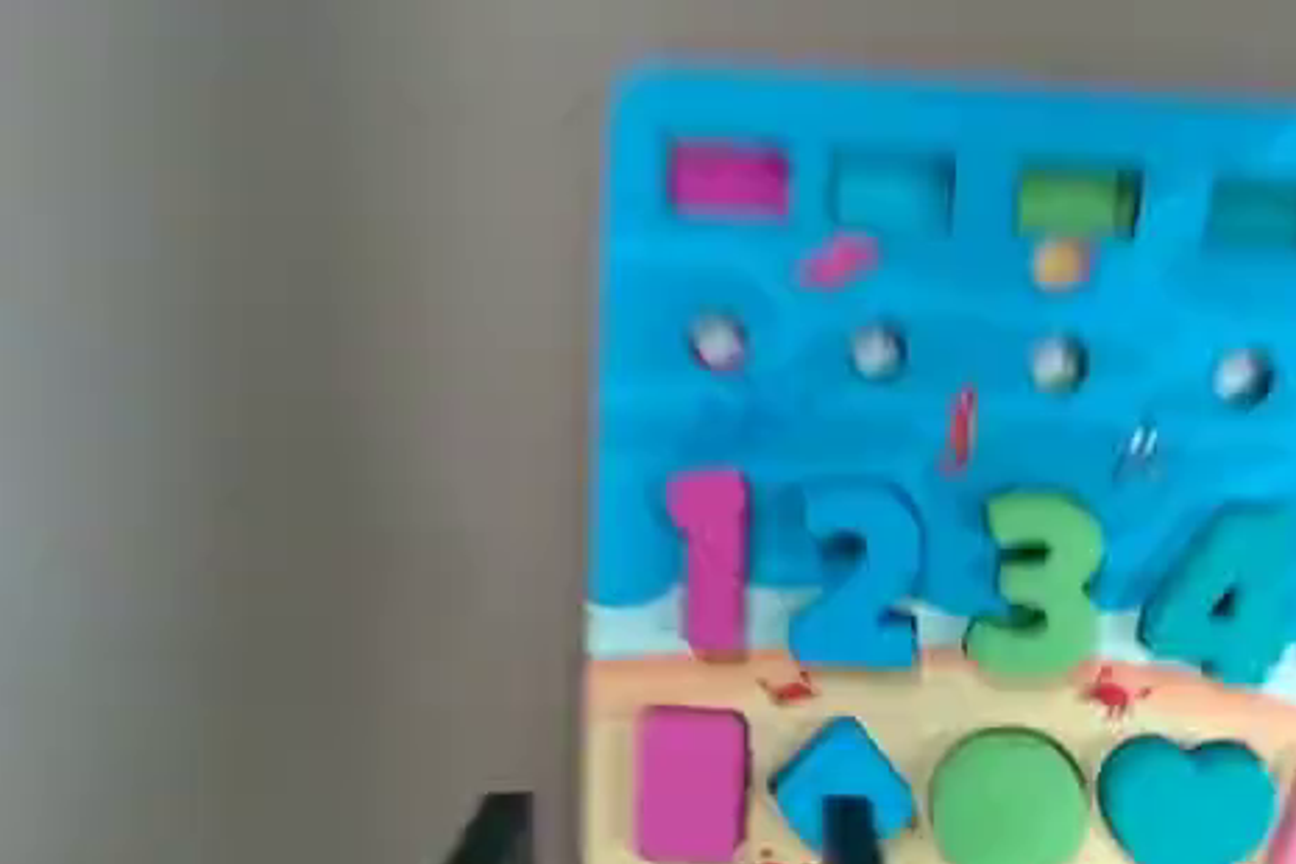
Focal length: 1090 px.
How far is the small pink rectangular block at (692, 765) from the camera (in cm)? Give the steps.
Physical size ≈ 3.5 cm
Edge pixels: (692, 709), (692, 862)
Size in pixels = 862 - 709 = 153 px
Depth = focal length * physical size / size in pixels = 1090 * 3.5 / 153 = 24.9 cm
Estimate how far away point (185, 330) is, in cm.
23.6
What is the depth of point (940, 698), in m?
0.238
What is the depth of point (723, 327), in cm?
22.4
